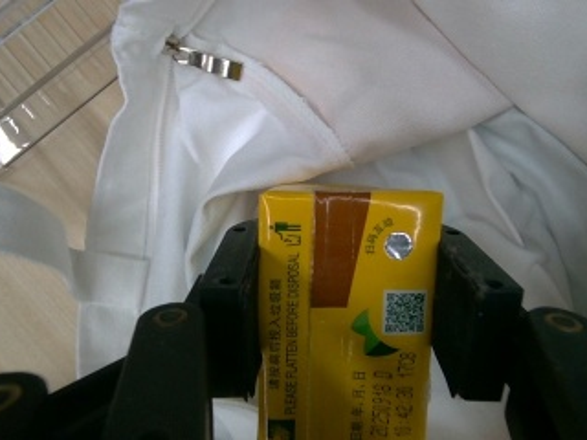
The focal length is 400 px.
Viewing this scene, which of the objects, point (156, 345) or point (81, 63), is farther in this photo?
point (81, 63)

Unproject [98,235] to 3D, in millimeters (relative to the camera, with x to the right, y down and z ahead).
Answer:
(-91, 7, 187)

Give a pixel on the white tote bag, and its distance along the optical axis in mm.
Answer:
(354, 101), 163 mm

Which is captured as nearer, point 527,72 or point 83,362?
point 527,72

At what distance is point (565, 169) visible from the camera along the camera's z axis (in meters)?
0.171

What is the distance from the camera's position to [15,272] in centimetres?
20.1

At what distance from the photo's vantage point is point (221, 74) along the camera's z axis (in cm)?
18.3

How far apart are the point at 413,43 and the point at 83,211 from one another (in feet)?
0.572

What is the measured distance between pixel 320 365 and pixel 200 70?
0.147 m

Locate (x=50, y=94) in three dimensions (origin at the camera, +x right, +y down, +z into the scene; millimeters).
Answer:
(-121, -63, 200)

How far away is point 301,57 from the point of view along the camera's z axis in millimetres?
176

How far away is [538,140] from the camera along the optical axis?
172 mm

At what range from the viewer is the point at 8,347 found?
0.660 feet

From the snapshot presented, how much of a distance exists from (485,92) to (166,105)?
0.141m

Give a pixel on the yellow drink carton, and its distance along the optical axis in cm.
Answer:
[351,310], 8.7 cm

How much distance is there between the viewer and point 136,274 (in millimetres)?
194

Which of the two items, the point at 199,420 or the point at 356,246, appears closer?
the point at 199,420

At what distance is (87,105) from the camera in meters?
0.200

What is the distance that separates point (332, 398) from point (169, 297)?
10.5cm
